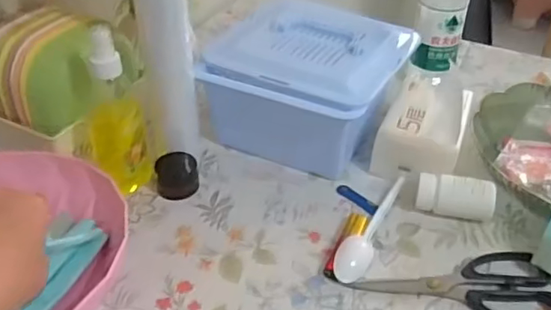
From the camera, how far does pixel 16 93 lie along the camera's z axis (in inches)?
23.66

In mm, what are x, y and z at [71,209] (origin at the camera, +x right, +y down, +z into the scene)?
(-204, 54, 586)

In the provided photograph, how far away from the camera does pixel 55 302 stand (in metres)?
0.494

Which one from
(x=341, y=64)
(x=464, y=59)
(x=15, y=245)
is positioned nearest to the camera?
(x=15, y=245)

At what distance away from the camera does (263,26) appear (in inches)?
27.21

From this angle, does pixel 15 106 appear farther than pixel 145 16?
Yes

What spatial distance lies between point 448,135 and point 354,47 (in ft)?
0.486

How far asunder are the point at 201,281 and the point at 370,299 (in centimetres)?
15.5

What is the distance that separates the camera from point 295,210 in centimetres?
60.3

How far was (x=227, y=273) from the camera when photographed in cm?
53.9

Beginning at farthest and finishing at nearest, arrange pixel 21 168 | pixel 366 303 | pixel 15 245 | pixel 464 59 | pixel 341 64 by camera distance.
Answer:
pixel 464 59
pixel 341 64
pixel 21 168
pixel 366 303
pixel 15 245

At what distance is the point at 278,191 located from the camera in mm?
625

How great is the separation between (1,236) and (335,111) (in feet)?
1.048

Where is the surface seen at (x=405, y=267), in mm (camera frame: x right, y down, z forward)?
(125, 108, 547)

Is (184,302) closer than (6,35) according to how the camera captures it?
Yes

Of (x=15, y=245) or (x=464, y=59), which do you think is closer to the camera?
(x=15, y=245)

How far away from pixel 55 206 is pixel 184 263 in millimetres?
148

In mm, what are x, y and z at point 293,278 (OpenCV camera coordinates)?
(17, 114, 534)

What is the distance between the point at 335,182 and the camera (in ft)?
2.112

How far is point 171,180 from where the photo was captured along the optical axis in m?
0.611

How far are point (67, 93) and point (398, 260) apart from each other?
1.224 feet

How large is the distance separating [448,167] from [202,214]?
0.264m

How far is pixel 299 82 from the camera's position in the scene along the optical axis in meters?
0.602
